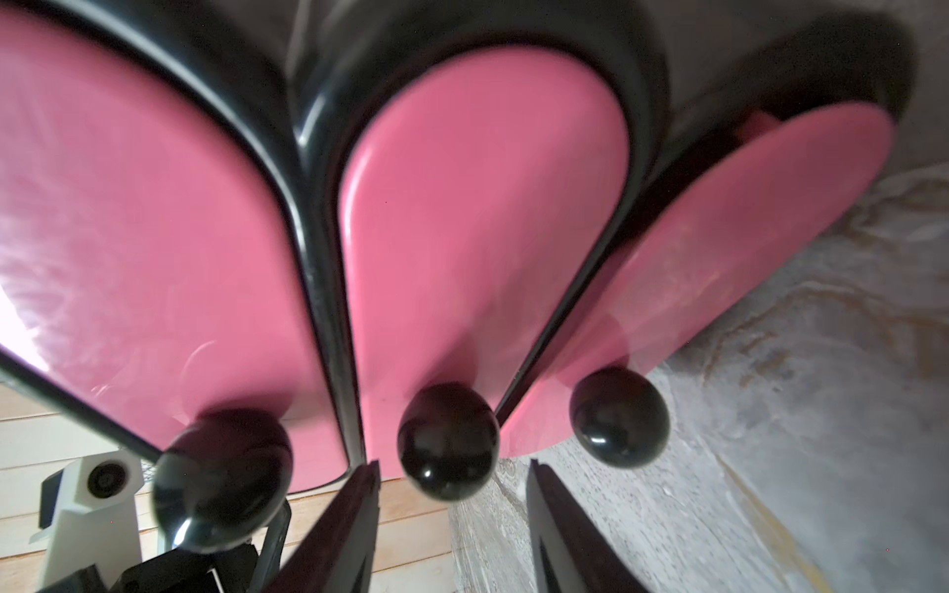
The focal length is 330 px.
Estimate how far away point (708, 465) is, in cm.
12.0
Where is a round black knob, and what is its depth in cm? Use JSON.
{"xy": [450, 433], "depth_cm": 8.7}
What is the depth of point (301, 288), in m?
0.062
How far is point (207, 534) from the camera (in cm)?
7.7
